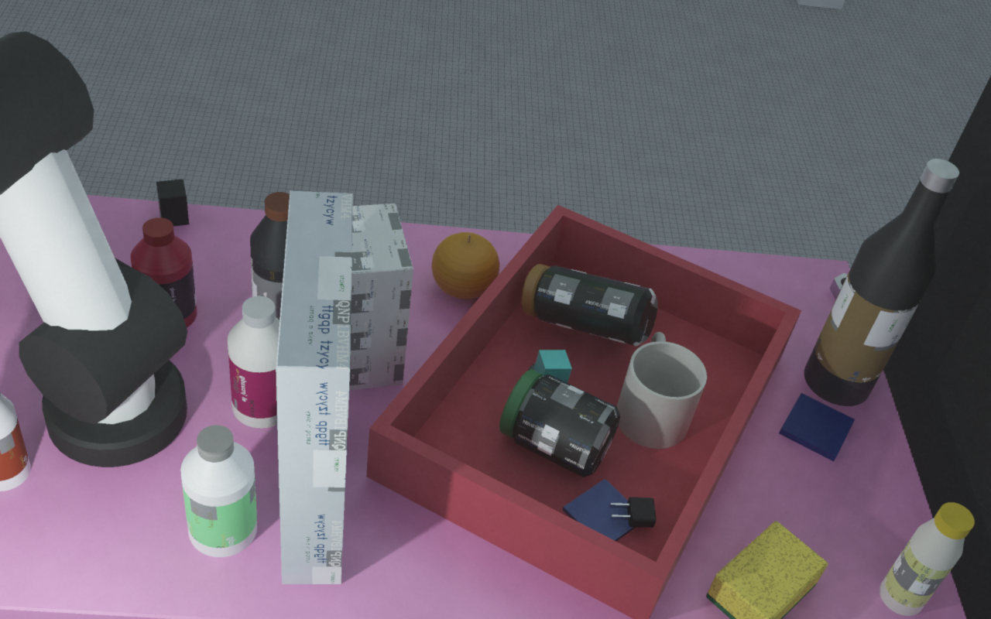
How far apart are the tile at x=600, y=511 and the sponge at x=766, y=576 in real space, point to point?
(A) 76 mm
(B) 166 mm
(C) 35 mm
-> (B)
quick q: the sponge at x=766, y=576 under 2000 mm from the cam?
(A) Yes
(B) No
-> (A)
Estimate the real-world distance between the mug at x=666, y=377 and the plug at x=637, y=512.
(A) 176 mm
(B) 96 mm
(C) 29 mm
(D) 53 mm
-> (A)
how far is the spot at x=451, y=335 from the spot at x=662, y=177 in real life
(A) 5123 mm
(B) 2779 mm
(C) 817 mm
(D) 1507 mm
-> (D)
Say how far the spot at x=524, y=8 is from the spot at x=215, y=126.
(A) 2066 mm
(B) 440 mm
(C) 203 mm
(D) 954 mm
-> (D)
